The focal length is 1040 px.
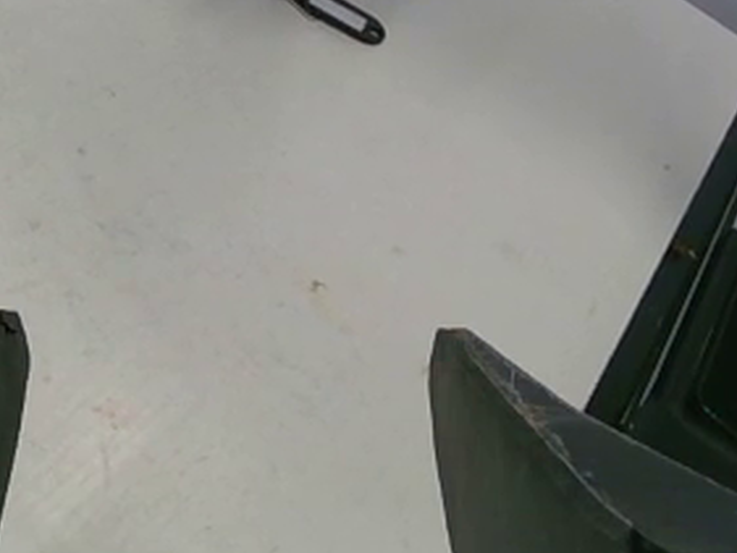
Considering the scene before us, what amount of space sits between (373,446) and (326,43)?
219 mm

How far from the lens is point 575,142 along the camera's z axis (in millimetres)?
523

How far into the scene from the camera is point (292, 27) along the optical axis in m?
0.486

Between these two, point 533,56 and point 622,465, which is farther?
point 533,56

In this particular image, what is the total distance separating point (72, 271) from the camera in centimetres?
34.2

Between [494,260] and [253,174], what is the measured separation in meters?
0.108

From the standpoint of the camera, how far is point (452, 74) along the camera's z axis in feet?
1.693

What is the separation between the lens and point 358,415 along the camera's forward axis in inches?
14.08

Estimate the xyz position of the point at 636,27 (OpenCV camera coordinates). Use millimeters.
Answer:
(159, -150, 632)

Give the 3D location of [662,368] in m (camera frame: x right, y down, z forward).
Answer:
(0.120, 0.037, 0.442)

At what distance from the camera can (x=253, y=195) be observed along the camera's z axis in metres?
0.403

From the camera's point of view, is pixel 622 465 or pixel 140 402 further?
pixel 140 402

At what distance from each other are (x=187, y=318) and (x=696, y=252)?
0.879ft

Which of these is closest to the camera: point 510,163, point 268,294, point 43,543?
point 43,543

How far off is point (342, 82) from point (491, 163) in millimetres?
78

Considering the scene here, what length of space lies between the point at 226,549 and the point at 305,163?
6.97 inches

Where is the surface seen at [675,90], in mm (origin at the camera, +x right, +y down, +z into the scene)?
(173, -106, 600)

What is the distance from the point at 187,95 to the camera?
423 mm

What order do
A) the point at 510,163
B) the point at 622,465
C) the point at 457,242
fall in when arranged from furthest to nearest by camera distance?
the point at 510,163 > the point at 457,242 > the point at 622,465

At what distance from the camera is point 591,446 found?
0.101 meters

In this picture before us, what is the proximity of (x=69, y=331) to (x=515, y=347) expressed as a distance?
0.175m

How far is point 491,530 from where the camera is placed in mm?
113

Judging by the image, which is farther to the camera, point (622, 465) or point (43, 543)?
point (43, 543)
